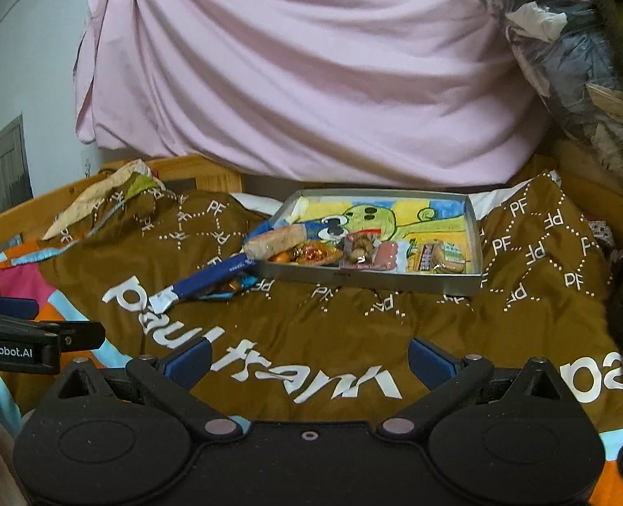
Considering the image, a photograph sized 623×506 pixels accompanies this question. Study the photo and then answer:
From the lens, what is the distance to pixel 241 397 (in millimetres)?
243

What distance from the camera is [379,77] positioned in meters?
0.52

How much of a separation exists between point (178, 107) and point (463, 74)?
648mm

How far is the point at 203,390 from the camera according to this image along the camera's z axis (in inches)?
9.93

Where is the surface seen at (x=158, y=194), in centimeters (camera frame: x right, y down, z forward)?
(-30.5, -12.0, 54.6)

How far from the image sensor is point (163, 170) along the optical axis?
0.68 m

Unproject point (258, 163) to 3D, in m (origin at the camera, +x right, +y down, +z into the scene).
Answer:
(-0.110, -0.189, 0.611)

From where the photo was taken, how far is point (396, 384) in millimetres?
229

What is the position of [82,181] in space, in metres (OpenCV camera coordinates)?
(-0.566, -0.185, 0.579)

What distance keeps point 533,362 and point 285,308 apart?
338 mm

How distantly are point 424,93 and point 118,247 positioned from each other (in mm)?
645

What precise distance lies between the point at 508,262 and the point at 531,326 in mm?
126

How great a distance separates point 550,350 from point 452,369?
0.854ft

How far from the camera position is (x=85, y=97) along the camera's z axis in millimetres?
560

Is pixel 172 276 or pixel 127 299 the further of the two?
pixel 172 276

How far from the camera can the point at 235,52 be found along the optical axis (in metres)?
0.54

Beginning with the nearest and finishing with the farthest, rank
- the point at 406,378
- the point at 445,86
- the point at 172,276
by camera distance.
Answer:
the point at 406,378, the point at 172,276, the point at 445,86

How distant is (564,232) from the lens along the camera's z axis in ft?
1.05

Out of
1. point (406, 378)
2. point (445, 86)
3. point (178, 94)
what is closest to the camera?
point (406, 378)

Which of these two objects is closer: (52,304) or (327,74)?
(52,304)

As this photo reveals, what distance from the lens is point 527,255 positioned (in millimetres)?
348

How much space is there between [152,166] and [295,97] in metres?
0.40

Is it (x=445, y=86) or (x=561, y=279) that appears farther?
(x=445, y=86)
